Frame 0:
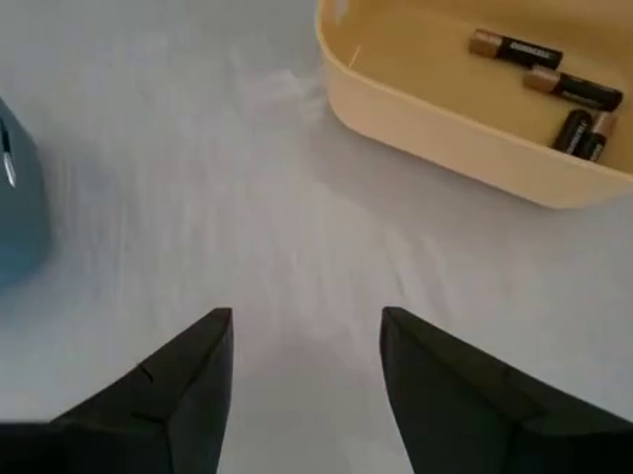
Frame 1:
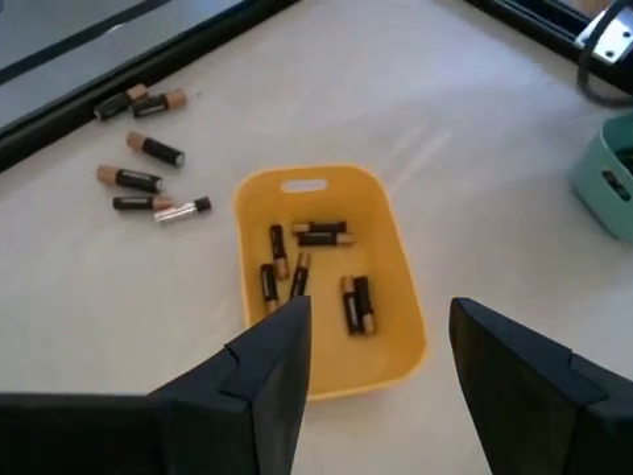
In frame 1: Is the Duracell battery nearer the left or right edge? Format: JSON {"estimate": "left"}
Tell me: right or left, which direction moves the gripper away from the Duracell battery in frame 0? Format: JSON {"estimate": "left"}
